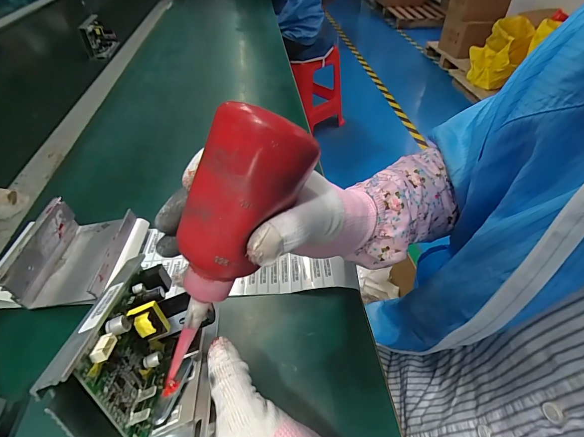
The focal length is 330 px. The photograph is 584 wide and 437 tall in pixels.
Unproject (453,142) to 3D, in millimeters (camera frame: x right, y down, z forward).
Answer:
(173, -82, 338)

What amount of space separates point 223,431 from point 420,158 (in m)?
0.303

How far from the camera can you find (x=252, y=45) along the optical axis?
42.59 inches

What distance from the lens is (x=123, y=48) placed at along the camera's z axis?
0.979 m

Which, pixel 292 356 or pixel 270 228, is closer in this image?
pixel 270 228

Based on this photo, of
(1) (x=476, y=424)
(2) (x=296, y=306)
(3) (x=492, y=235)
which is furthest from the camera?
(2) (x=296, y=306)

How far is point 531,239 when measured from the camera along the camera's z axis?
0.209 m

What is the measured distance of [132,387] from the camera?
201 mm

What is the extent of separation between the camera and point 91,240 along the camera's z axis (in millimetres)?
392

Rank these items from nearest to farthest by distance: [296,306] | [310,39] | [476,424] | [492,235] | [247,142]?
[247,142] → [492,235] → [476,424] → [296,306] → [310,39]

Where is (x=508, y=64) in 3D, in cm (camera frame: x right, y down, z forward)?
(139.6, -99.5, 199.9)

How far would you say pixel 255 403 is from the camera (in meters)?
0.199

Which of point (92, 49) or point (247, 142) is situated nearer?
point (247, 142)

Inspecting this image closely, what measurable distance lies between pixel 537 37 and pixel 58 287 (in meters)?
2.441

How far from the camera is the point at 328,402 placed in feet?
0.904

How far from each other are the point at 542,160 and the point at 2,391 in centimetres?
45.6

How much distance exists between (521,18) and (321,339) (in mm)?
2776

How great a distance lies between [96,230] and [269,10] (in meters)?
1.521

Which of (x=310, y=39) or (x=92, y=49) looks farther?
(x=310, y=39)

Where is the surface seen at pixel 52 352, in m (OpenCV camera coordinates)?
(-0.218, 0.122, 0.313)

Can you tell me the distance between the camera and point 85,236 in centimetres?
39.8

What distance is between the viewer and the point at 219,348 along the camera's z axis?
0.756 feet

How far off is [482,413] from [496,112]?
244 mm
